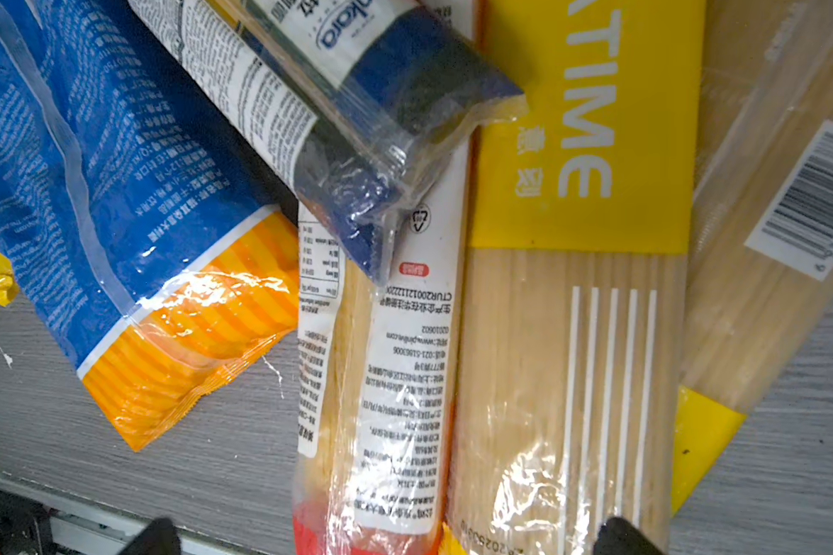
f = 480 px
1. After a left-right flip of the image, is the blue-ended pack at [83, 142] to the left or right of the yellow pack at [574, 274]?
Right
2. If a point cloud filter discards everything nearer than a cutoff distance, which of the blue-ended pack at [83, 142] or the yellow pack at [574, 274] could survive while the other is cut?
The blue-ended pack
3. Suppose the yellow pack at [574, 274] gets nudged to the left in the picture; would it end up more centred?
Yes
